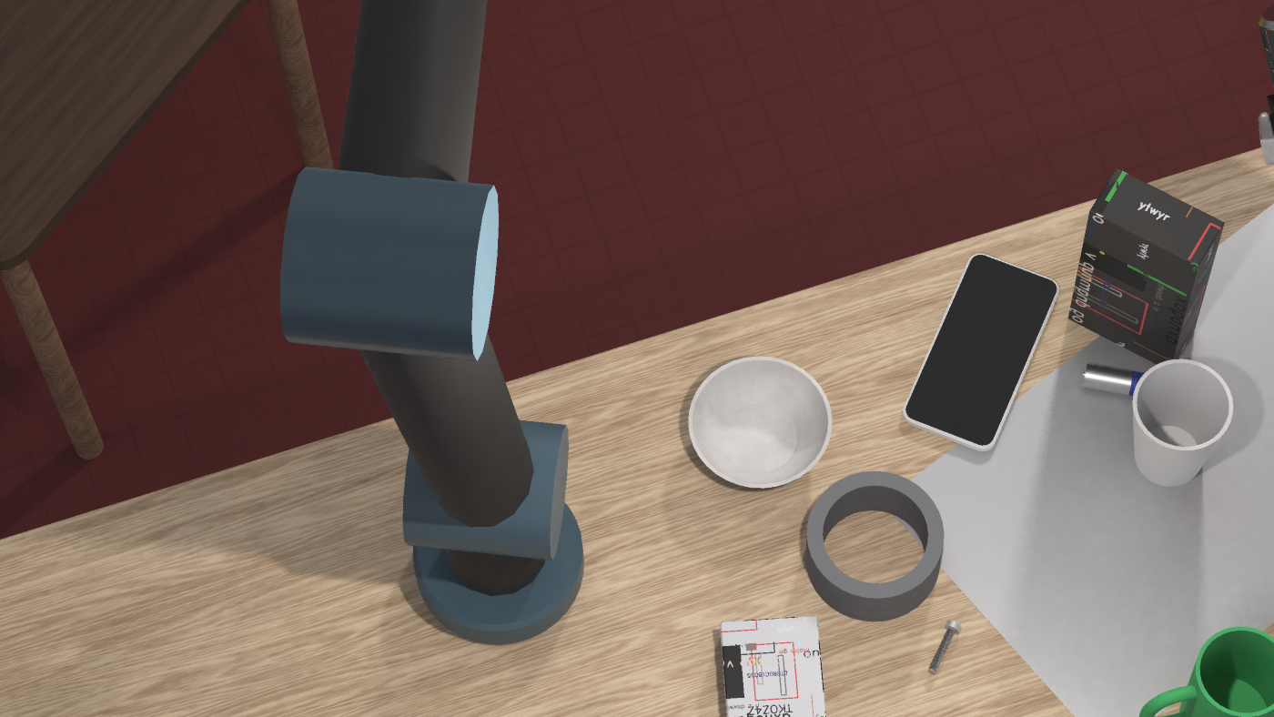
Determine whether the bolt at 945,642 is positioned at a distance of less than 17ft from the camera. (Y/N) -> Y
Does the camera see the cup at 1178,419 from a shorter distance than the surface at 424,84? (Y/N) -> N
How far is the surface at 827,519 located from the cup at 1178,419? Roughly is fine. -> 1ft
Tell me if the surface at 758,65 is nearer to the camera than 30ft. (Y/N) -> Y
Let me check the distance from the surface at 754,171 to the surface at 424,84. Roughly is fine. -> 6ft
